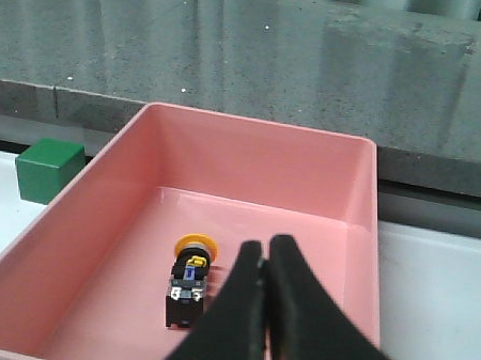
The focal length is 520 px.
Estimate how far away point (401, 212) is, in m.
0.578
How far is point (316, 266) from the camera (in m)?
0.500
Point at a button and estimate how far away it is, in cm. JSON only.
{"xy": [188, 275], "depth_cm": 42.1}
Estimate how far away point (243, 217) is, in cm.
55.6
